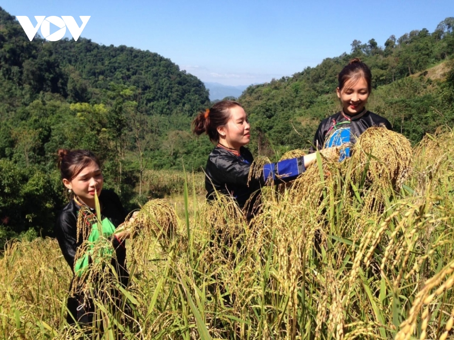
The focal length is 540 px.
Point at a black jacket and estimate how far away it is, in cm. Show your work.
Location: (237, 174)
Opposite edges: (206, 176), (304, 170)
Size in the image = √((304 − 206)² + (176 − 170)²) = 98 px
Real size ≈ 45.2 cm
Distance from the camera = focal length × real size / size in the image = 540 × 45.2 / 98 = 249.1 cm
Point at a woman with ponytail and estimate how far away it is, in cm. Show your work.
Location: (74, 238)
Opposite edges: (84, 150), (91, 324)
Size in the image = √((91 − 84)² + (324 − 150)²) = 174 px
Real size ≈ 77.5 cm
Distance from the camera = focal length × real size / size in the image = 540 × 77.5 / 174 = 240.5 cm
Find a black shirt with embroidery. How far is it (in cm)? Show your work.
Location: (71, 229)
Opposite edges: (56, 233), (124, 220)
Size in the image = √((124 − 56)² + (233 − 220)²) = 69 px
Real size ≈ 30.7 cm
Distance from the camera = focal length × real size / size in the image = 540 × 30.7 / 69 = 240.3 cm
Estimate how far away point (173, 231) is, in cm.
195.9
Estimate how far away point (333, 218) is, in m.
1.960
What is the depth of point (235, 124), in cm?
257.3
